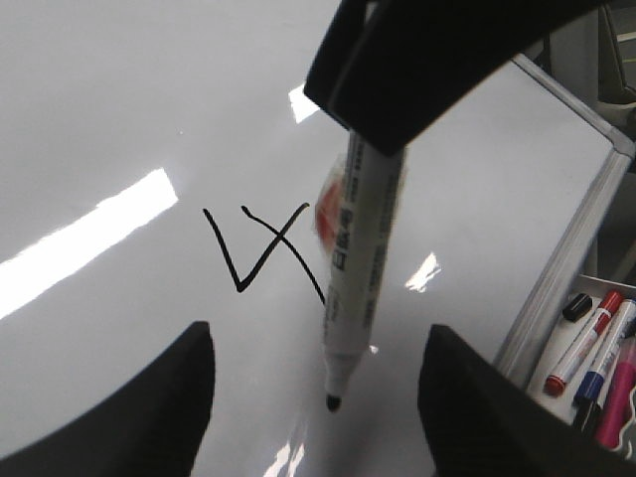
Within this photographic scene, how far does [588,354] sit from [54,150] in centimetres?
46.7

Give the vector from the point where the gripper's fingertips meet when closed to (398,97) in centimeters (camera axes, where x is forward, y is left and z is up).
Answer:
(0.3, -2.0, 6.2)

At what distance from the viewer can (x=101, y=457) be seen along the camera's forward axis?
63 millimetres

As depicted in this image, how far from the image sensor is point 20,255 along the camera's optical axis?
8.01 inches

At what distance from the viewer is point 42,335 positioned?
0.19 meters

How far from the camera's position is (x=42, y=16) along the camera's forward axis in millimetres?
277

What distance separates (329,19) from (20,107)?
23.6 cm

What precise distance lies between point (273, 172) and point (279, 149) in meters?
0.02

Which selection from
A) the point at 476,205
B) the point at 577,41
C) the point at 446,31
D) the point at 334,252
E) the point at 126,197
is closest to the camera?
the point at 446,31

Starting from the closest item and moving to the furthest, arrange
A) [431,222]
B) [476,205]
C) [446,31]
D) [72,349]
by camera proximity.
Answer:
[446,31]
[72,349]
[431,222]
[476,205]

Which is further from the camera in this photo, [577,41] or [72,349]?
[577,41]

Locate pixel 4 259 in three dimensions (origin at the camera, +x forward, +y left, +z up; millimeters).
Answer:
(200, 127, -17)

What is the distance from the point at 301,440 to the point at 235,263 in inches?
3.33

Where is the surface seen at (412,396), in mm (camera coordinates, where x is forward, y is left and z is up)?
(236, -45, -85)

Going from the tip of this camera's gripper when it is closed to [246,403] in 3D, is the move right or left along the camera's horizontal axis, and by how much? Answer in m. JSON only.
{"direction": "left", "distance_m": 0.029}

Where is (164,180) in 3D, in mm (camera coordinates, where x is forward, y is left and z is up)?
(249, 78, 19)

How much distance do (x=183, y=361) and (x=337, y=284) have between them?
61 millimetres

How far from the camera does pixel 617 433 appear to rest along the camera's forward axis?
38.3cm

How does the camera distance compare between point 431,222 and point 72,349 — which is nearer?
point 72,349

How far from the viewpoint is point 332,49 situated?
13.4cm

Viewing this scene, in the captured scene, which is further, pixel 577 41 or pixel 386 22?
pixel 577 41

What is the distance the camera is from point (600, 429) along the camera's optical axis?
15.44 inches

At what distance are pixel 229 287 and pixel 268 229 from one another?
0.04m

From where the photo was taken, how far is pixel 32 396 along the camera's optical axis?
0.583 feet

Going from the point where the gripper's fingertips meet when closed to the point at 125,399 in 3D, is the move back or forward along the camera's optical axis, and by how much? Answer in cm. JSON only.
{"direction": "back", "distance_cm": 3.8}

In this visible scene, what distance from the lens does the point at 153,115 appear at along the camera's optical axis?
269mm

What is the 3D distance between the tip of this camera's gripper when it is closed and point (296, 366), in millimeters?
111
